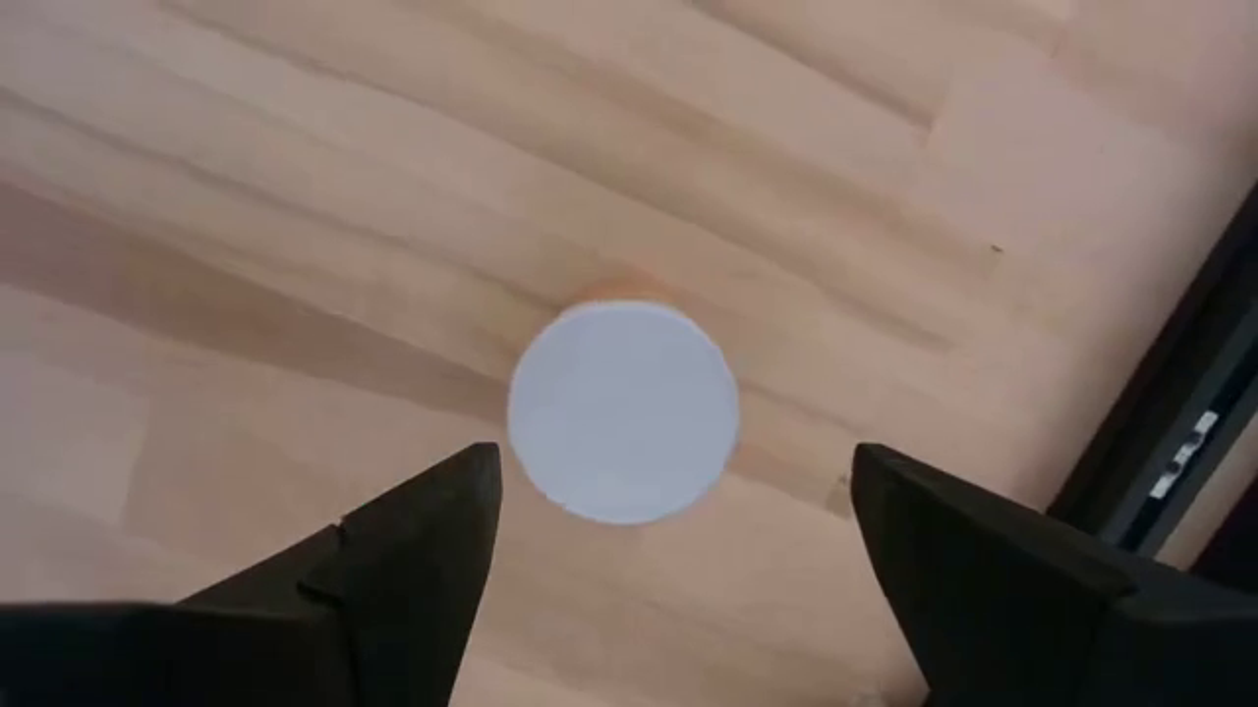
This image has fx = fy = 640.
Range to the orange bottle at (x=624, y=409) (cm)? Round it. 12 centimetres.
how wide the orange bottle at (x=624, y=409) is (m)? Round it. 0.05 metres.
